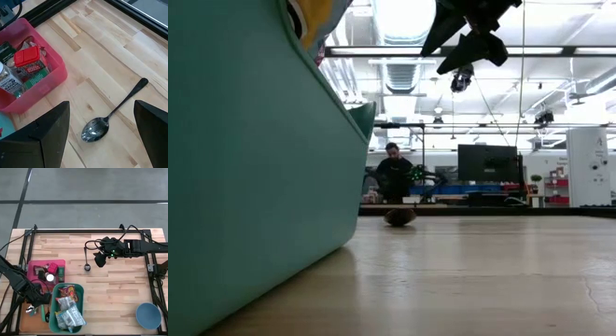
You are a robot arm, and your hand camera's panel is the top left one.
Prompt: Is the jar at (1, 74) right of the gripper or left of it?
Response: Left for the jar at (1, 74).

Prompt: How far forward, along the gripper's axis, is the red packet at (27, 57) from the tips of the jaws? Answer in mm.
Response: 270 mm in the pointing direction.

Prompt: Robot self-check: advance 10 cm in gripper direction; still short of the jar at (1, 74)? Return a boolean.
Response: true

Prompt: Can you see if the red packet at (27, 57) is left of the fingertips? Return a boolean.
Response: true

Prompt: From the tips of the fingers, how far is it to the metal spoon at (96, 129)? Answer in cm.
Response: Around 23.1 cm to the metal spoon at (96, 129).

